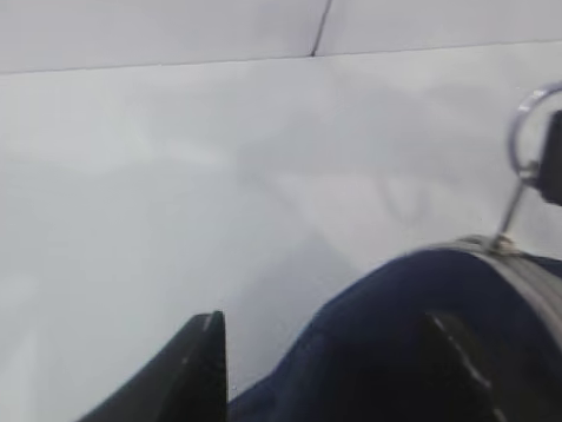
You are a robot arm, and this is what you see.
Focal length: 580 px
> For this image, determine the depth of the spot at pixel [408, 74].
Roughly 50.1 centimetres from the viewpoint.
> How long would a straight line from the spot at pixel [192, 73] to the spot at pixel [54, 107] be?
Estimated: 10.2 centimetres.
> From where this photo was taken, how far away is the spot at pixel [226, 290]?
It's roughly 35.6 centimetres from the lens.
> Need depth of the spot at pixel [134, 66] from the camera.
It's 44.1 centimetres away.
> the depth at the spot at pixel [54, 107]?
Estimated at 40.9 centimetres.
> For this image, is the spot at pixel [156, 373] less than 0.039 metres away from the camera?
no
